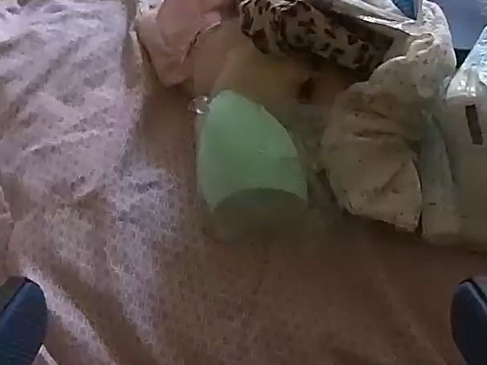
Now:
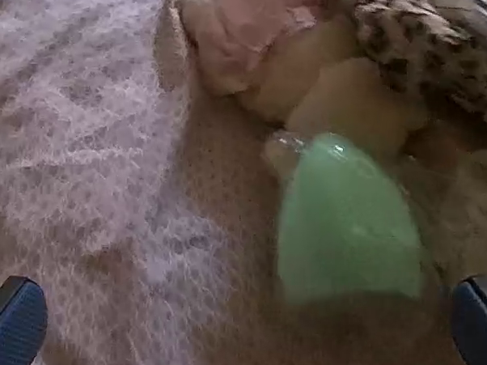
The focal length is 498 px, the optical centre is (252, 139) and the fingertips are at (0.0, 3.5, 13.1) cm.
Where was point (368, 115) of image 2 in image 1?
[258, 75]
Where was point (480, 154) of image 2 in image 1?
[349, 89]
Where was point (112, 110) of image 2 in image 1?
[91, 106]
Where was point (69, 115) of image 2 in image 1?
[62, 113]
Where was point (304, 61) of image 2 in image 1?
[216, 49]
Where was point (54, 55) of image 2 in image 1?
[50, 76]
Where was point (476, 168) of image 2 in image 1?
[346, 101]
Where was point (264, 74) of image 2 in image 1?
[192, 64]
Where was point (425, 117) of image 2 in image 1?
[306, 72]
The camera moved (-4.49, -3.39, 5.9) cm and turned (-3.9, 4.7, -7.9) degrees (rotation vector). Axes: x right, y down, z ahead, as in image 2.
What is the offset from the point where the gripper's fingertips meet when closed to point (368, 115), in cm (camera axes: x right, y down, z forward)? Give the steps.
Match in image 1: (258, 75)
Lens distortion: small
Corrected for the turn = (258, 75) rotated by (3.9, -4.7, 7.9) degrees = (228, 39)
Shift in x = 228 − 368 = -140 px
Pixels from centre = 228 − 252 = -24 px
Depth = (focal length × move right − pixels from centre × move ahead) ÷ shift = (498 × (-4.49) − (-24) × 5.9) ÷ (-140) = (-2236.02 − (-141.6)) ÷ (-140) = -2094.42 ÷ (-140) = 15.0 cm
Right of the camera = (x − centre x) × depth ÷ focal length = (368 − 252) × 15.0 ÷ 498 = 3.5 cm
Down from the camera = (y − centre y) × depth ÷ focal length = (115 − 139) × 15.0 ÷ 498 = -0.7 cm
Offset = (right, down, depth) − fingertips = (3.5, -0.7, 15.0) − (0.0, 3.5, 13.1) = (3.5, -4.2, 1.9) cm
Between the fingers? no
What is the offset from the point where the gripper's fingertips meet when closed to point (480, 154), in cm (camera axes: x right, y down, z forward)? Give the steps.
Match in image 1: (349, 89)
Lens distortion: too large to triangulate
Estimated depth ≈ 14.2 cm
Right of the camera ≈ 7.0 cm
Down from the camera ≈ 0.5 cm
Offset = (right, down, depth) − fingertips = (7.0, 0.5, 14.2) − (0.0, 3.5, 13.1) = (7.0, -3.0, 1.1) cm
Between the fingers? no
